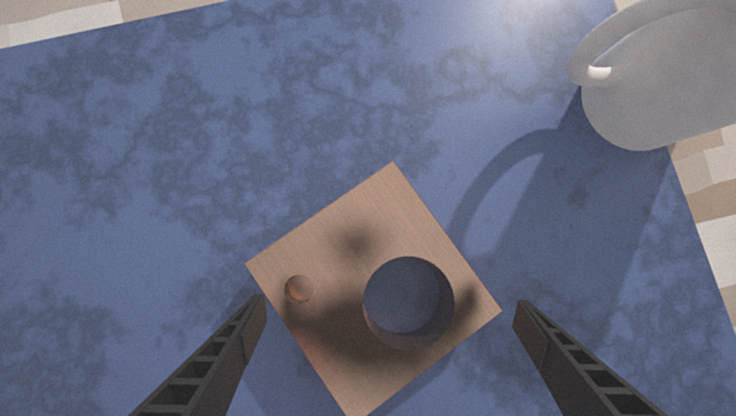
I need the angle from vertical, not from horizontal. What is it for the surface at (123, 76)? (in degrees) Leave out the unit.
90
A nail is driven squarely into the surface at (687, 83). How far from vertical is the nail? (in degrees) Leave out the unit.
90
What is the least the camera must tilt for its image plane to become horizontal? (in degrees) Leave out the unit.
6
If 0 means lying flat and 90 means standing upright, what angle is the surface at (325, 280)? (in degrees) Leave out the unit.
0
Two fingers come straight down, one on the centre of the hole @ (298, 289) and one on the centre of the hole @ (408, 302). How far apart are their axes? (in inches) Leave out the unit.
2.0
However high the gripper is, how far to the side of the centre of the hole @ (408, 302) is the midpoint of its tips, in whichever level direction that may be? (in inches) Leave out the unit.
0.4
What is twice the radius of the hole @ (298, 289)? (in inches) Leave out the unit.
0.5
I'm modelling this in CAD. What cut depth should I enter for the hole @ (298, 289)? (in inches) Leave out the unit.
0.4
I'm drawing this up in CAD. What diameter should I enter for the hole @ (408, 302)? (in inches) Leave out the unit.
1.7
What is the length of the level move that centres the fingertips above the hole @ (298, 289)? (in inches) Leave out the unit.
1.6
